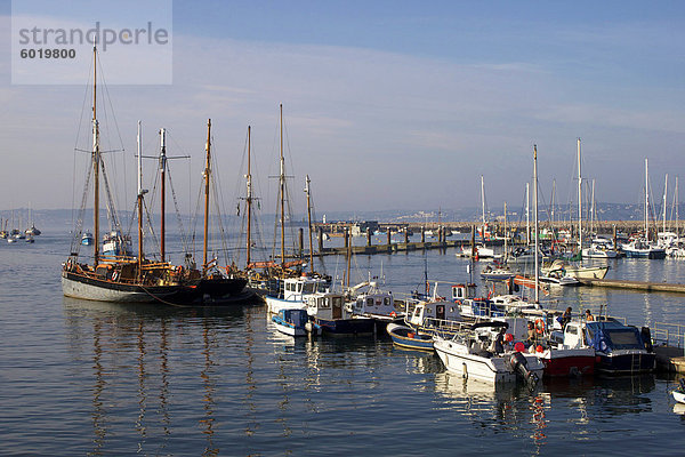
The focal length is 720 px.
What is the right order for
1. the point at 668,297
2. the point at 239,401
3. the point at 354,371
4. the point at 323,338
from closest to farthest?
the point at 239,401
the point at 354,371
the point at 323,338
the point at 668,297

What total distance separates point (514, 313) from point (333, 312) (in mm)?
12608

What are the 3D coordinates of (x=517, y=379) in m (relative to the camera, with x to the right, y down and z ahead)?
(8.67, 7.49, 35.62)

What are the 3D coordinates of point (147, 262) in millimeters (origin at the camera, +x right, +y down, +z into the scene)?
(-20583, 3561, 76125)

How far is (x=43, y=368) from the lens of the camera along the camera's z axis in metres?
41.1

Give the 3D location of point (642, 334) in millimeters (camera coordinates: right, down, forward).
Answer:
(16118, 5680, 38719)

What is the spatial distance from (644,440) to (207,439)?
16.7 metres

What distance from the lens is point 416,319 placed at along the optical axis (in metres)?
48.3

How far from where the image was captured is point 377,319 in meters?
50.8

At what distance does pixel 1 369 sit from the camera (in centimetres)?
4069

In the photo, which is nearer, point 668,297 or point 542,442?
point 542,442

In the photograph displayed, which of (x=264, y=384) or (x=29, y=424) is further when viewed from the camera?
(x=264, y=384)

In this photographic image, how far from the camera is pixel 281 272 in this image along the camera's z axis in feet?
251

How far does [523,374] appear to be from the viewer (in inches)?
1363

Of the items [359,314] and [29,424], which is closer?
[29,424]

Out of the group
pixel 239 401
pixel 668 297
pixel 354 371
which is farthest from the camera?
pixel 668 297

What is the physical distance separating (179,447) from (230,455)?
7.19ft

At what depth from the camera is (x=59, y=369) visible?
4072 centimetres

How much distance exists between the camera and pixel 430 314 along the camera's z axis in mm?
48250

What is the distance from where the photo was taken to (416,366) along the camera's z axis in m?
41.1

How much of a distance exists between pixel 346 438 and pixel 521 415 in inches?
318

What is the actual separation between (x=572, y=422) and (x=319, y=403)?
36.1 feet

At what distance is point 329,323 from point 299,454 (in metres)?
24.4
